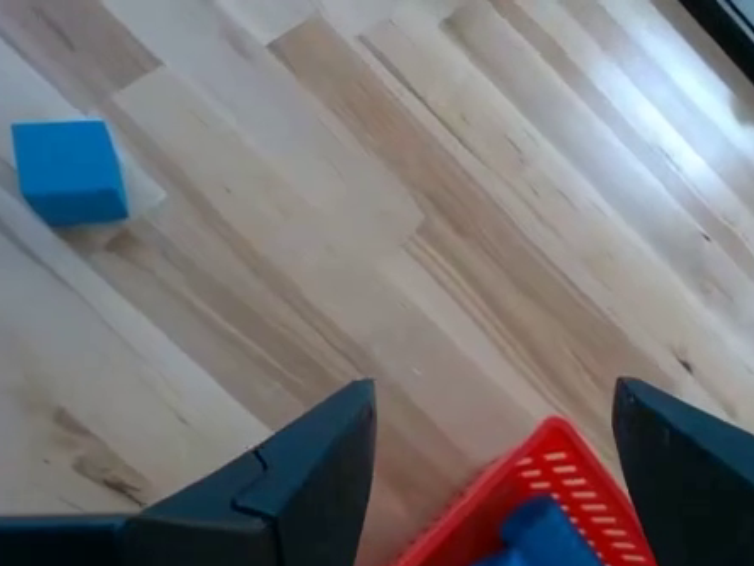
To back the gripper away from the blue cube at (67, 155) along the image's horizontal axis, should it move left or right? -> right
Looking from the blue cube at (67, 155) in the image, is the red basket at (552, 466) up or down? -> down
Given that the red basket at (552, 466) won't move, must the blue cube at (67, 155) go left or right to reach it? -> right
